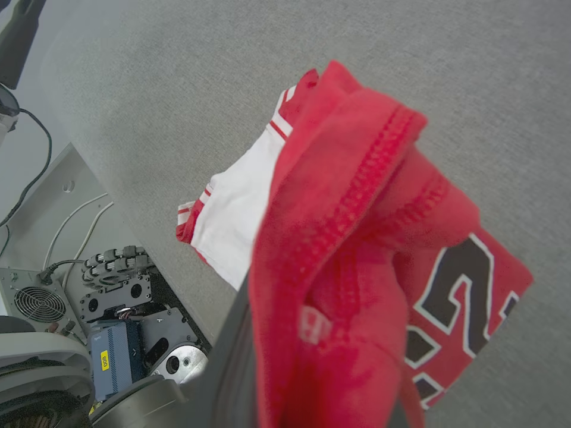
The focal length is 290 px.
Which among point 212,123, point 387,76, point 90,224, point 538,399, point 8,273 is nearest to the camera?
point 538,399

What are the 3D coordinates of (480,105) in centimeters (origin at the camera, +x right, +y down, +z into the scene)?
(14.1, -7.8, 20.4)

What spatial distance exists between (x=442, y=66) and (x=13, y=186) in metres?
1.466

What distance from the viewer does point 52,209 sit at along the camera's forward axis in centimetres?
107.3

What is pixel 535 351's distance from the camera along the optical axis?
160mm

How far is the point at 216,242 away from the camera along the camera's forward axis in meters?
0.238

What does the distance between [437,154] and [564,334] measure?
5.17 inches

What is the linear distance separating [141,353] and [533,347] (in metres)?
0.527

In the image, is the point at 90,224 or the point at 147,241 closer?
the point at 147,241

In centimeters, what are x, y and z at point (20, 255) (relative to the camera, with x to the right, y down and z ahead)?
(-98.8, 15.7, 106.2)

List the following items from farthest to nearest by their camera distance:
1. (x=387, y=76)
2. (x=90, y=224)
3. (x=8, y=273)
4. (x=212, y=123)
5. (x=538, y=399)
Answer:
(x=90, y=224) → (x=8, y=273) → (x=212, y=123) → (x=387, y=76) → (x=538, y=399)

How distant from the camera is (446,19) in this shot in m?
0.235

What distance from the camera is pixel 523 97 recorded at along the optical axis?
196 mm

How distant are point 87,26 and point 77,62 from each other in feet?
0.252

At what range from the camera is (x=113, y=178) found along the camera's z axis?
34.3 centimetres

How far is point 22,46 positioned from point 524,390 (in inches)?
16.03

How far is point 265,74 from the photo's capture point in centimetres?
28.1

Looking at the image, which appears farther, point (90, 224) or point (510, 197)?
point (90, 224)

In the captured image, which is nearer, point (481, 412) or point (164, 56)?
point (481, 412)

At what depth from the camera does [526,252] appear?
172 millimetres

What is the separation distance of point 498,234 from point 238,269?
0.180 m

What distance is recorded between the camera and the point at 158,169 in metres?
0.308

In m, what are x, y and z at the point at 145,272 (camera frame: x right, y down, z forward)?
(-0.259, 0.108, 0.539)
